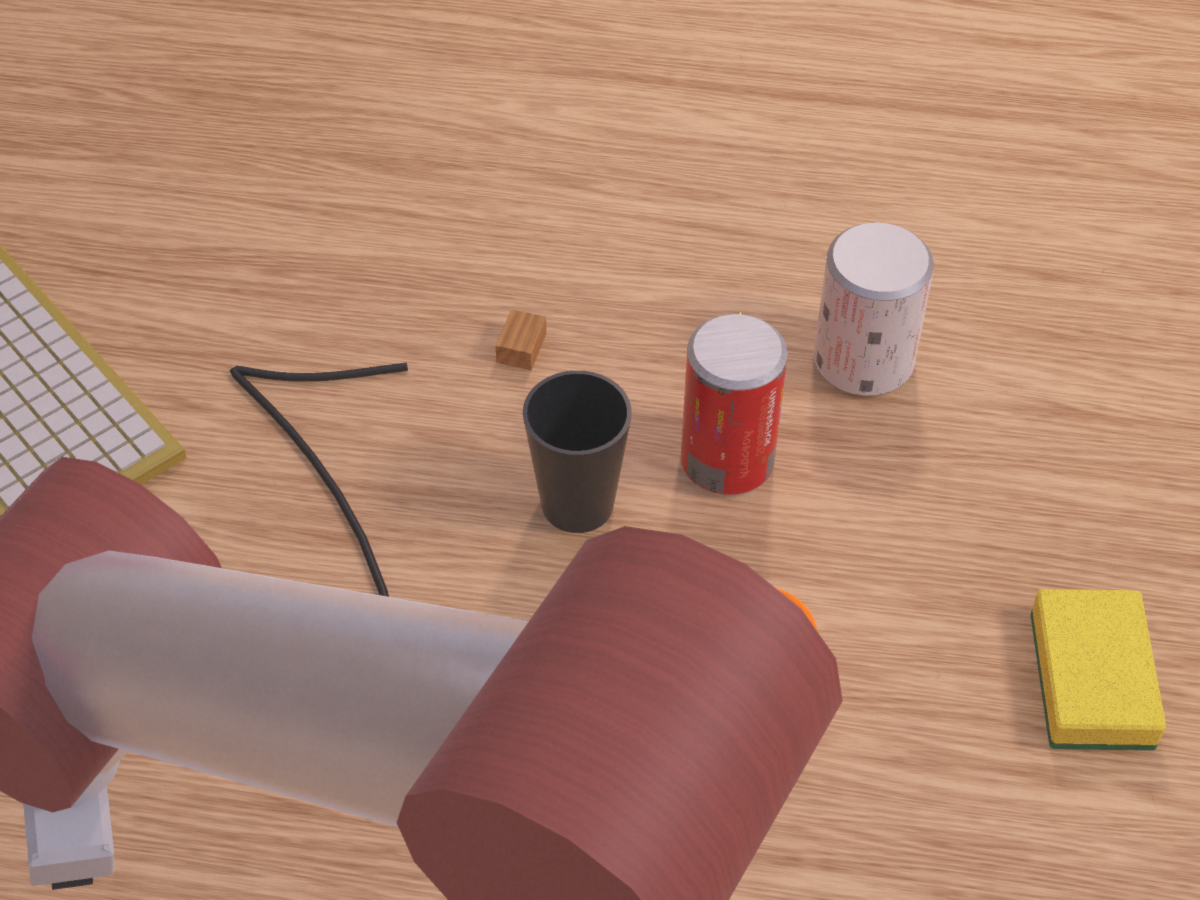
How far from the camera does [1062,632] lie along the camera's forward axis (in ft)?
4.215

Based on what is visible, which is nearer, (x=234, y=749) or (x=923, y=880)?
(x=234, y=749)

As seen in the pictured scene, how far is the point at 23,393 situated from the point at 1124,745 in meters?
0.791

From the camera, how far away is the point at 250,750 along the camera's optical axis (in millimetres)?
737

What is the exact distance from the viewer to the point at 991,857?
1.217 m

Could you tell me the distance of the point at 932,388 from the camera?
1449mm

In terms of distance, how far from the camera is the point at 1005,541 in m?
1.364

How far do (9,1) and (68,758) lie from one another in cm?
106.2

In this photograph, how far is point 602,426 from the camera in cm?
135.1

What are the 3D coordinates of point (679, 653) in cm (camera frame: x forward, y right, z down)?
(63.0, 2.5, 6.4)

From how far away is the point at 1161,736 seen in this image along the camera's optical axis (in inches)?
49.25

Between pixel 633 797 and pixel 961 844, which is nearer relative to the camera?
pixel 633 797

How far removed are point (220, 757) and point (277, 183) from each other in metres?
0.891

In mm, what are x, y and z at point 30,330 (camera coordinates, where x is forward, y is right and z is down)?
(1460, -417, -87)

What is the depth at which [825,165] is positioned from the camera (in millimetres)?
1593

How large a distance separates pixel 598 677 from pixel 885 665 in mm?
707

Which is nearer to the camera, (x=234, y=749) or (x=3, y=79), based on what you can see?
(x=234, y=749)
